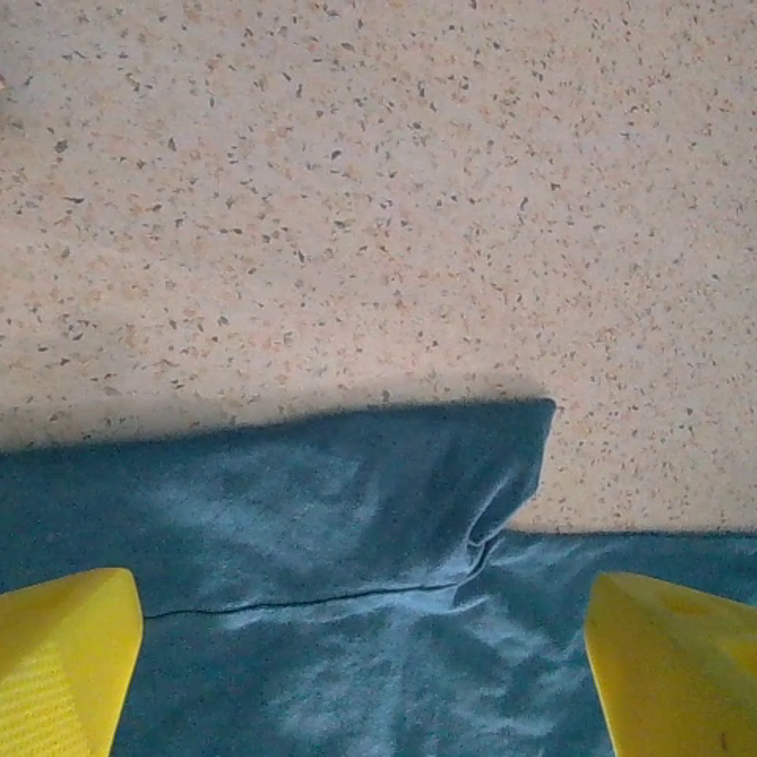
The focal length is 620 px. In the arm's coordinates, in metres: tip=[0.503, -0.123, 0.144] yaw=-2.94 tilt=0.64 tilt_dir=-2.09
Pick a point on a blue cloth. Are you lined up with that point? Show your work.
Blue cloth: at (344, 603)
Spot straight below the gripper: (202, 477)
Error right in the picture ≈ 0.054 m
Error up in the picture ≈ -0.053 m
Picture right, in the arm's axes = (cos(yaw), sin(yaw)) = (cos(-2.94), sin(-2.94)) = (-0.980, -0.200)
Picture up, in the arm's axes = (-sin(yaw), cos(yaw)) = (0.200, -0.980)
Move = error right · picture right + error up · picture up = 0.054 · (-0.980, -0.200) + (-0.053) · (0.200, -0.980) = (-0.064, 0.041) m
Target = tip + move = (0.503, -0.123) + (-0.064, 0.041) = (0.439, -0.082) m
Length of the move = √((-0.064)² + 0.041²) = 0.076 m
Lined up (within 0.02 m)? 0.076 ≥ 0.02, so no
